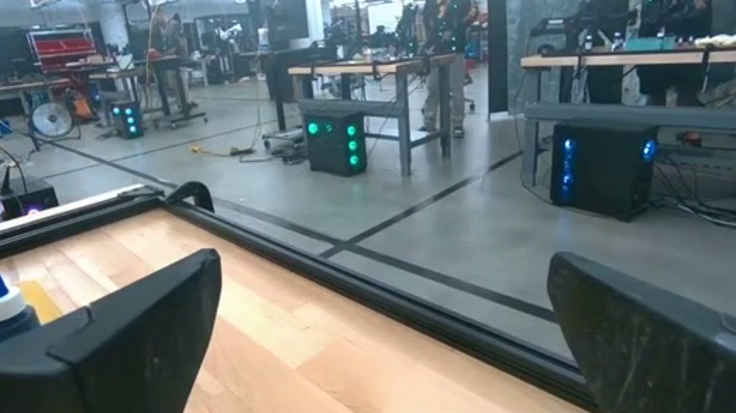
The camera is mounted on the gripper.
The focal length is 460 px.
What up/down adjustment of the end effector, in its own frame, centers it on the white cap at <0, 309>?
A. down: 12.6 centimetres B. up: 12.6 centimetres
A. down: 12.6 centimetres
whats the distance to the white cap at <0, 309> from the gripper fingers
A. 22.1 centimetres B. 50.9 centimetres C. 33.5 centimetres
C. 33.5 centimetres
